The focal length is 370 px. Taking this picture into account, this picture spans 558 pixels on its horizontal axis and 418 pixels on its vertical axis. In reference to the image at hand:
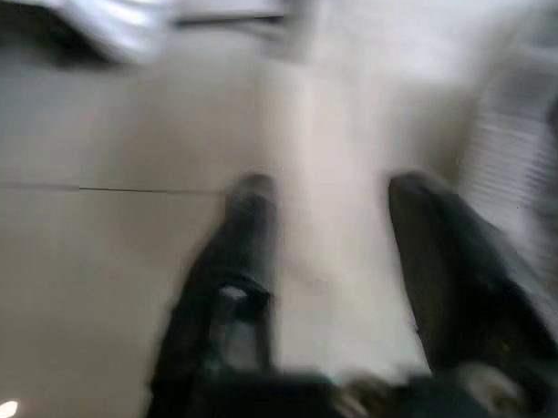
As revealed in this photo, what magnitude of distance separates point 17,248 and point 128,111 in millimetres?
417

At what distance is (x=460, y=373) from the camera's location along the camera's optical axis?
63mm

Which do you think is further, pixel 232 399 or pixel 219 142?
pixel 219 142

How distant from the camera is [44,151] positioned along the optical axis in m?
0.939

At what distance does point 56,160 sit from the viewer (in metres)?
0.918

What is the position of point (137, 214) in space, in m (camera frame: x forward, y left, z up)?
(0.823, 0.318, -0.012)

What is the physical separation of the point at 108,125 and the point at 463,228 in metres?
0.993

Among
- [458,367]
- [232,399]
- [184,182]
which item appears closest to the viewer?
[232,399]

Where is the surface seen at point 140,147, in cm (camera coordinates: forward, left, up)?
(87.2, 32.9, 14.6)

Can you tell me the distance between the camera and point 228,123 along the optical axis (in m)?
0.835

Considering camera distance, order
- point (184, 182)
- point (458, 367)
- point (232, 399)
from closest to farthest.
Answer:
point (232, 399) < point (458, 367) < point (184, 182)

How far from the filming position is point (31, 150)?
951 mm

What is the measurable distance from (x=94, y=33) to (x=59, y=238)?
0.463m

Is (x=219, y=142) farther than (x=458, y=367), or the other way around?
(x=219, y=142)

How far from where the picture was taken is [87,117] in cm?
94.5

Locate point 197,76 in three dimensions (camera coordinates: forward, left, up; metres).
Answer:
(0.905, 0.203, 0.331)

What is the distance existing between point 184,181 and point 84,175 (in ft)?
0.880

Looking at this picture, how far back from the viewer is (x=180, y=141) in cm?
85.1

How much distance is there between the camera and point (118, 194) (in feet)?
2.780

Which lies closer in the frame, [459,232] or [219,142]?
[459,232]

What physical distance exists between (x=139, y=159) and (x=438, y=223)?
875 mm

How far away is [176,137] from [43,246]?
399mm

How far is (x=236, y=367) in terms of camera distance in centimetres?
6.5
